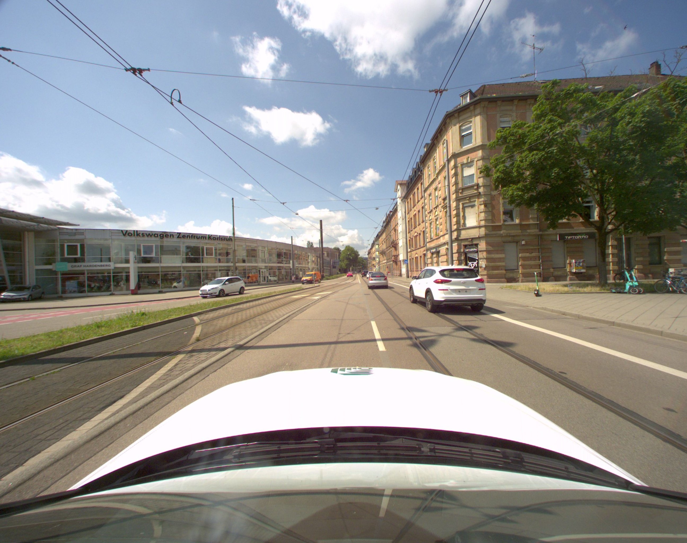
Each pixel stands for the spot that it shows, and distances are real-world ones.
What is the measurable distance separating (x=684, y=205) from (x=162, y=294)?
134 feet

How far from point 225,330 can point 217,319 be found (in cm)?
212

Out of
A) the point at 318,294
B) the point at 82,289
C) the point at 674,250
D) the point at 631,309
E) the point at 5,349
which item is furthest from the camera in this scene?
the point at 82,289

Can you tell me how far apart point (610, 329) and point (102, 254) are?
45.2 m

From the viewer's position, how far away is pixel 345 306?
1099 centimetres

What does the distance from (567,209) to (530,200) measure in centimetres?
191

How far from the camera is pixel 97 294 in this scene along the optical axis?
92.5 feet

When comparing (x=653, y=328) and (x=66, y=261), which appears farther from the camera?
(x=66, y=261)

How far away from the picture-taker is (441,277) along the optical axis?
8.46m

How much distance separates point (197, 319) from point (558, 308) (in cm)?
1209

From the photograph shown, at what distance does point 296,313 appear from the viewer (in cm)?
952

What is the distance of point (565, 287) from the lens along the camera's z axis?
1396 cm

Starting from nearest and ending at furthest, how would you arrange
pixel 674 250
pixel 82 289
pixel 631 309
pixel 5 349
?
pixel 5 349
pixel 631 309
pixel 674 250
pixel 82 289

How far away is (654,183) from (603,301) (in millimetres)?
12594

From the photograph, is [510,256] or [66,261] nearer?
[510,256]

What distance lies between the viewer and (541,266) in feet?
71.1

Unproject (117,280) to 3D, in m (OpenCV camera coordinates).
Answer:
(-30.07, 1.37, 33.54)

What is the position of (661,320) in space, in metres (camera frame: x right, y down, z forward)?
(7.47, 1.20, 6.13)

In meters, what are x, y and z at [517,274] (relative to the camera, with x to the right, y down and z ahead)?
(14.32, 0.35, 21.70)

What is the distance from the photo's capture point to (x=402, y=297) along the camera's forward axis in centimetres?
1412

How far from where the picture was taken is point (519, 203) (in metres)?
17.6

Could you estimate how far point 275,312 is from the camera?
32.9ft
